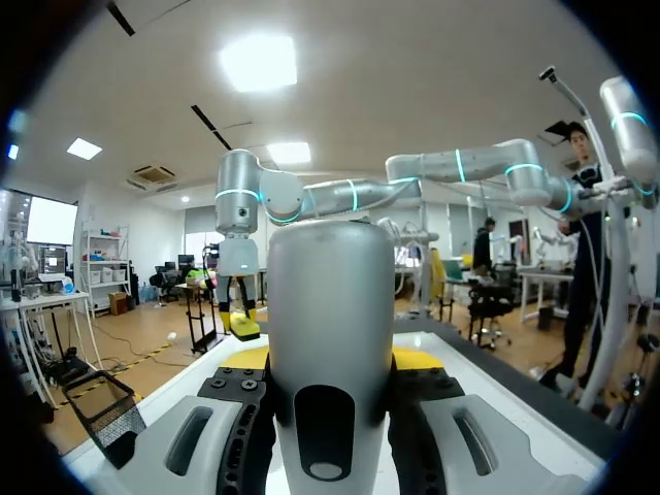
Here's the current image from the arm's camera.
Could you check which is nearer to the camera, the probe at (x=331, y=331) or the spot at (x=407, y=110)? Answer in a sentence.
It's the probe at (x=331, y=331).
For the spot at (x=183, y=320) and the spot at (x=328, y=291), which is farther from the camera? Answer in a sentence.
The spot at (x=183, y=320) lies farther out.
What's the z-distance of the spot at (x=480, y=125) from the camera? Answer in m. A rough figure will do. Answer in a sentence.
The camera is 2.0 m from the spot at (x=480, y=125).
